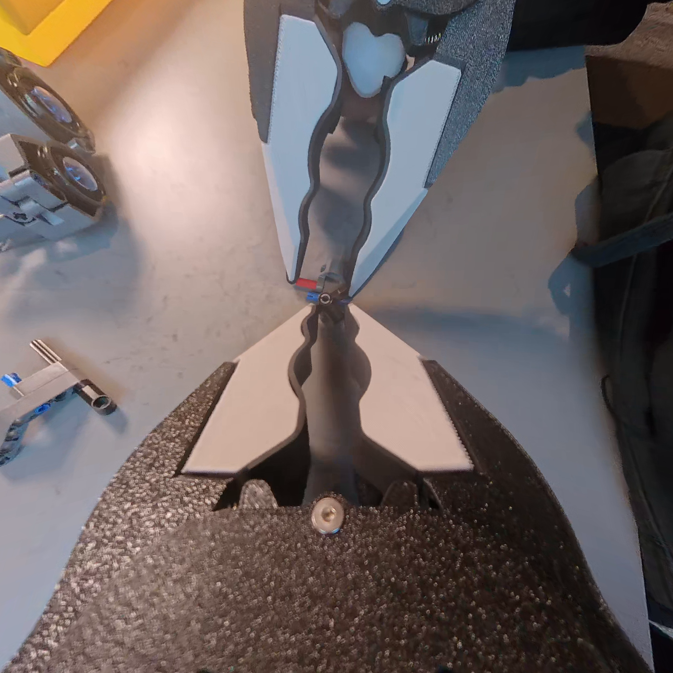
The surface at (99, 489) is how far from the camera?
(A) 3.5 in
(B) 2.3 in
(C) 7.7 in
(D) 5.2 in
D
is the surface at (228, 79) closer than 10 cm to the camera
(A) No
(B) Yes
A
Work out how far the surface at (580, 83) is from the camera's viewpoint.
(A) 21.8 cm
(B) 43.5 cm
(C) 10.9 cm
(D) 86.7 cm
A
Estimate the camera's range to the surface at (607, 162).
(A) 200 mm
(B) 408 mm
A
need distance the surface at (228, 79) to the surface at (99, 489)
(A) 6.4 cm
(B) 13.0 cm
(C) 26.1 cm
C
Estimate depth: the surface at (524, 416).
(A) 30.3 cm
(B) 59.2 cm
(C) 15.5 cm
C
